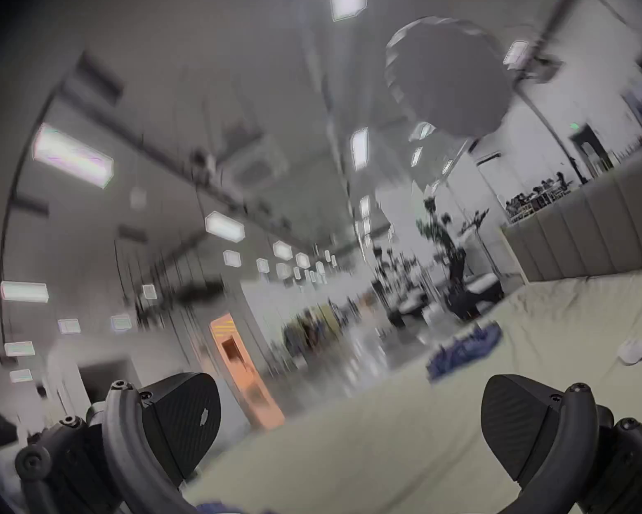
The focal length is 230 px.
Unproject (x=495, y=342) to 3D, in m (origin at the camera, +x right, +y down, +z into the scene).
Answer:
(0.585, 0.290, 0.610)

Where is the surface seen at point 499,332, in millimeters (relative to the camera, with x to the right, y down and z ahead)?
(621, 262, 632)

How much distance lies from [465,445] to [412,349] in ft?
7.625

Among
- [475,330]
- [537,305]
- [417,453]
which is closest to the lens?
[417,453]

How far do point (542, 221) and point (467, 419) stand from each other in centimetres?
89.6

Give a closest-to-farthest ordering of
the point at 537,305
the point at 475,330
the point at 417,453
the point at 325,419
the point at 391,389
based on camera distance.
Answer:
1. the point at 417,453
2. the point at 537,305
3. the point at 475,330
4. the point at 391,389
5. the point at 325,419

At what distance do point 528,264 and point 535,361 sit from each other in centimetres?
79.9

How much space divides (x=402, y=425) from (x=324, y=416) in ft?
2.052

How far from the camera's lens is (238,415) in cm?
259.3

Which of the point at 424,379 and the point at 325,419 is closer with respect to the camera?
the point at 424,379

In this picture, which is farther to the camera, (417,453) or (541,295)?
(541,295)

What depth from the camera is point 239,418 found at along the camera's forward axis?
8.467ft

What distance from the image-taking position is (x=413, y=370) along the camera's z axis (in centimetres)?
91.4

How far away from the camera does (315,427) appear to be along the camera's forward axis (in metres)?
0.991

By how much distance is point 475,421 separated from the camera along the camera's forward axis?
1.247ft

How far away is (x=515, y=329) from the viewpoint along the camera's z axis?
0.571 meters

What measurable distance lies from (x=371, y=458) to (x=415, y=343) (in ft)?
7.572

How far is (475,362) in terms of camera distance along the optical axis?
2.005ft

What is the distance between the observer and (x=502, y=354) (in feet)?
1.720

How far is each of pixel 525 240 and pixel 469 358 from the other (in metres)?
0.739

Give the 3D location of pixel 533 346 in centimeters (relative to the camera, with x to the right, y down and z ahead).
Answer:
(58.2, 24.5, 43.3)

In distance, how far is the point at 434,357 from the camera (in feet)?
2.806

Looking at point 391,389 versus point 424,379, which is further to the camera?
point 391,389
